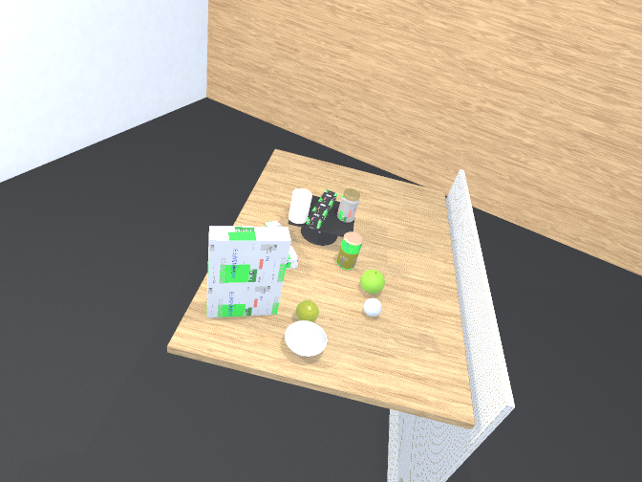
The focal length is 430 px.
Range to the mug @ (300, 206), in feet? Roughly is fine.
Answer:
5 feet
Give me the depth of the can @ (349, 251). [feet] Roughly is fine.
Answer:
5 feet
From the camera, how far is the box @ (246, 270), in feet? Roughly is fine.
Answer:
4 feet
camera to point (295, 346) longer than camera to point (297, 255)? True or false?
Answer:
false
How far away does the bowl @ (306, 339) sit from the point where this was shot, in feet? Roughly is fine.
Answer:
4 feet
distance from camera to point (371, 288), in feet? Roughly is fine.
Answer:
4 feet
